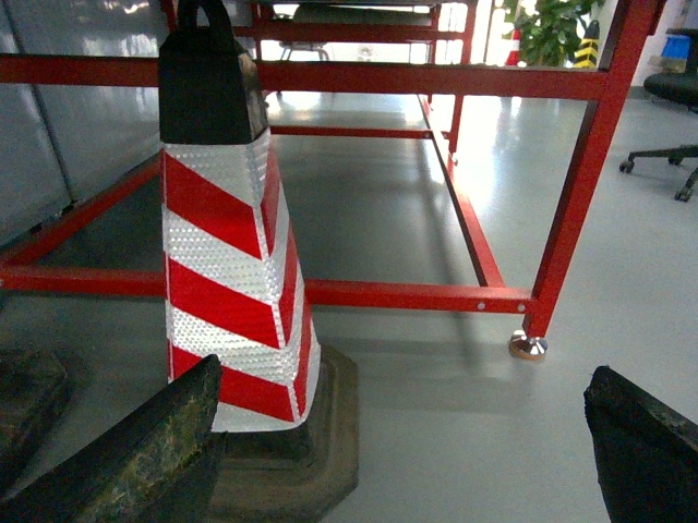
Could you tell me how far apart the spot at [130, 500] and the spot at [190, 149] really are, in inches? That's roughly 18.3 in.
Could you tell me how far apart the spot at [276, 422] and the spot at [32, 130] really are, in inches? That's roughly 43.5 in.
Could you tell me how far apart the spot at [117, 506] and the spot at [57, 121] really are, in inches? That's roughly 59.9 in.
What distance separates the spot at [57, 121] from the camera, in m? Depth: 1.251 m.
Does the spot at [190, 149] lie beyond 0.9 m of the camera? Nope.
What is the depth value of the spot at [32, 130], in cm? About 116.7 cm from the camera.
